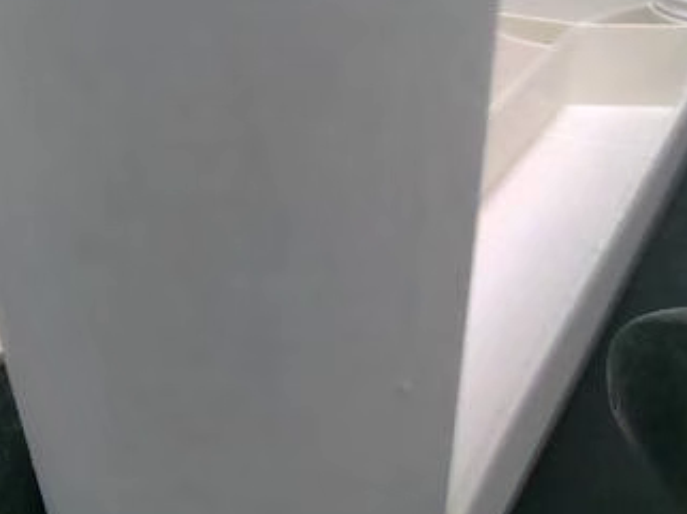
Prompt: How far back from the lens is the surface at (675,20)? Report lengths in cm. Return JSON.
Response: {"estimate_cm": 31.5}

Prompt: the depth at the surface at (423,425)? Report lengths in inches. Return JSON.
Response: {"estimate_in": 2.5}

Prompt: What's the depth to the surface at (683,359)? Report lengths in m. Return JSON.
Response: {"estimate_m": 0.087}

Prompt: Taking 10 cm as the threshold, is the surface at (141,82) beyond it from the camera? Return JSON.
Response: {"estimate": false}

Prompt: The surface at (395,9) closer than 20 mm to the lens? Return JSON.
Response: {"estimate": false}

